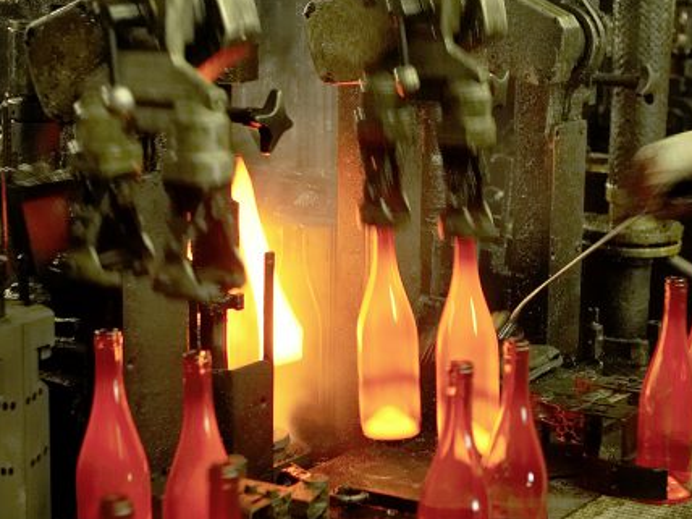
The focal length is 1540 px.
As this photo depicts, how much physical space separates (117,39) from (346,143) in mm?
1159

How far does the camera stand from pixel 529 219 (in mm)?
3575

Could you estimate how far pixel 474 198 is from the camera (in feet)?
7.67

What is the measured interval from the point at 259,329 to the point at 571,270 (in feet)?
3.16

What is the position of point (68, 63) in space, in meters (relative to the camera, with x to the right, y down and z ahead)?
(-0.36, -0.26, 2.08)

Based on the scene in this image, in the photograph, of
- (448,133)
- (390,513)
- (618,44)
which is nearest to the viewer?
(448,133)

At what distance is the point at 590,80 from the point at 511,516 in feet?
4.06

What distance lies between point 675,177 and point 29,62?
3.44 ft

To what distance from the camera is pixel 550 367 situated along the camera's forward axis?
11.4 ft

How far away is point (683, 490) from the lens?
291 centimetres

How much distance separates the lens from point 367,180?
2.34m

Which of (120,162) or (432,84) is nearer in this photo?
(120,162)

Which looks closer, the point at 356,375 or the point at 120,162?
the point at 120,162

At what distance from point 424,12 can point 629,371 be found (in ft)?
5.33

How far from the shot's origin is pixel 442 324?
9.94 feet

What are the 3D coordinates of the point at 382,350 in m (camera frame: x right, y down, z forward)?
(0.07, 0.18, 3.14)

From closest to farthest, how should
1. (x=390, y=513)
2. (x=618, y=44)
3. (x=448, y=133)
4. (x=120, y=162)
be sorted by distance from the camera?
(x=120, y=162) < (x=448, y=133) < (x=390, y=513) < (x=618, y=44)

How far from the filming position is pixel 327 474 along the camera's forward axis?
3010 mm

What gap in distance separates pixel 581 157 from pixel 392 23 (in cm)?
134

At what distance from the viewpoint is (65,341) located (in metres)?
2.70

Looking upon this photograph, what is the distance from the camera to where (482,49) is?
8.14 ft

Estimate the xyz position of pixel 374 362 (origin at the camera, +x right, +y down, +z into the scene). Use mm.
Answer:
(58, 210, 3151)

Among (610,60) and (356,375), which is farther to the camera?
(610,60)
